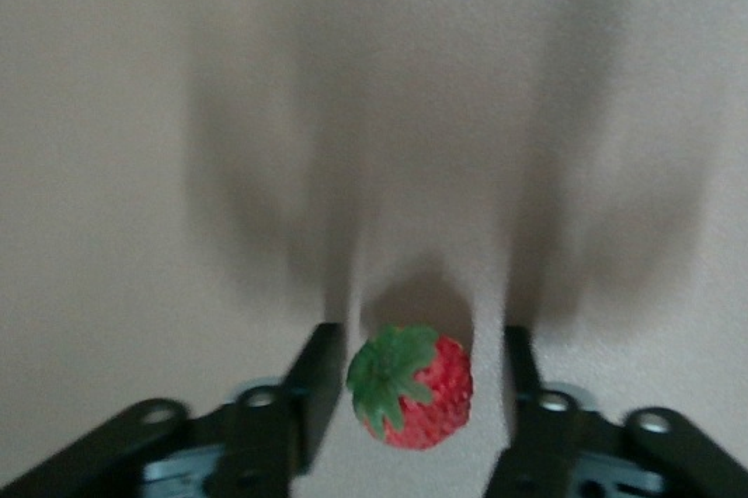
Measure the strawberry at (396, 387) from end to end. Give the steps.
Actual size ≈ 3.1 cm
Opposite edges: (348, 387), (472, 387)
Apparent size = 472 − 348 = 124 px
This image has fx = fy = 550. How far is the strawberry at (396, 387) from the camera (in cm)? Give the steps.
Distance from the camera = focal length × actual size ÷ apparent size = 550 × 3.1 ÷ 124 = 13.8 cm
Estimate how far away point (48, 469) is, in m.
0.092
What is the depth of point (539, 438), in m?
0.101
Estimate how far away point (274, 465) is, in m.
0.088
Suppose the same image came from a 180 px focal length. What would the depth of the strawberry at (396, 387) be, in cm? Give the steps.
Distance from the camera = focal length × actual size ÷ apparent size = 180 × 3.1 ÷ 124 = 4.5 cm
